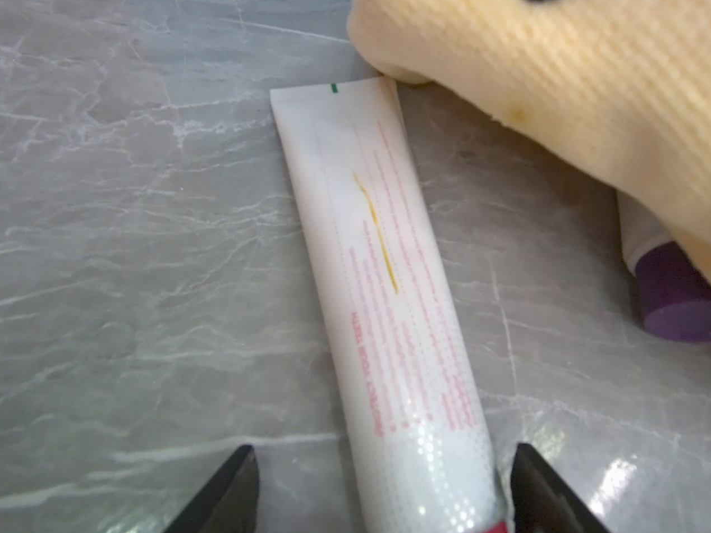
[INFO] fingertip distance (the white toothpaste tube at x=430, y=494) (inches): 0.6
